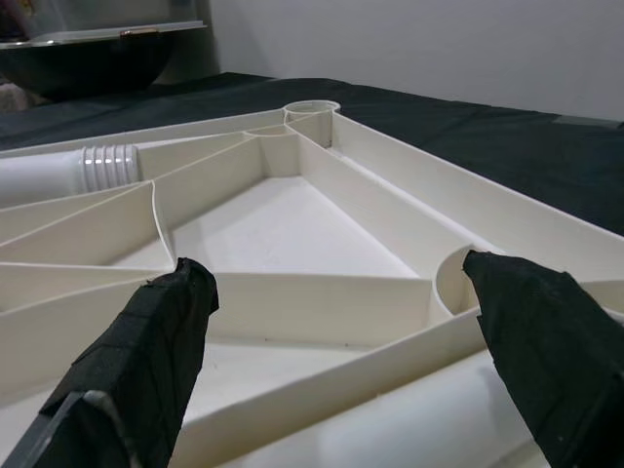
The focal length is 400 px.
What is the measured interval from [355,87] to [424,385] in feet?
2.006

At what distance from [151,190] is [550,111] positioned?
454mm

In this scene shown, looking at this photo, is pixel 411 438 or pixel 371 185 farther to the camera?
pixel 371 185

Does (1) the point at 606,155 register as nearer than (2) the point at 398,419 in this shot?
No

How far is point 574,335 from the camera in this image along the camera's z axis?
63 millimetres

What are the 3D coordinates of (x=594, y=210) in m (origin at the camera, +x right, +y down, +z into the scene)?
(0.183, -0.016, 0.266)

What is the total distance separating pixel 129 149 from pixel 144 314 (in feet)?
0.729

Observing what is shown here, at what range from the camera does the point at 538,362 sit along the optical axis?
0.072 metres

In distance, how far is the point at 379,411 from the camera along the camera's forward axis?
0.350 feet

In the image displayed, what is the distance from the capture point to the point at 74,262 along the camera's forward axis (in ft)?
0.704

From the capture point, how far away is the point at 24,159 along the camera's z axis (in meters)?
0.240

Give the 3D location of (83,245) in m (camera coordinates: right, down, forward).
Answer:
(-0.131, 0.006, 0.217)

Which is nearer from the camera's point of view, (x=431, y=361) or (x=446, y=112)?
(x=431, y=361)

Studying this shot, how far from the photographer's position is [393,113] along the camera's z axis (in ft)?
1.675

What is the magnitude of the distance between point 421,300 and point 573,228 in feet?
0.267

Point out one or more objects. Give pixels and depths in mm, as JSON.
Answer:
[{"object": "loose leg", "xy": [58, 175], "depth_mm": 236}, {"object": "white tabletop", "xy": [292, 225], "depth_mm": 252}]

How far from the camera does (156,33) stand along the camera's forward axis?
0.741m

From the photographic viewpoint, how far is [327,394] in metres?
0.112
